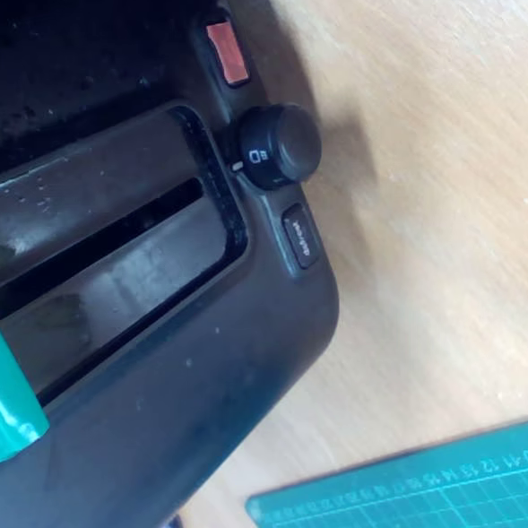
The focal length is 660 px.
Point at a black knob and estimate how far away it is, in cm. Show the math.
Pixel: (278, 127)
Opposite edges: (271, 106), (289, 183)
Apparent size = √((289 - 271)² + (183 - 106)²) = 79 px
Real size ≈ 3.3 cm
Depth = focal length × real size / apparent size = 660 × 3.3 / 79 = 27.6 cm
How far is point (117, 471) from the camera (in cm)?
21.6
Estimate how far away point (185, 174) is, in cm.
25.6
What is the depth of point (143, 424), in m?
0.225
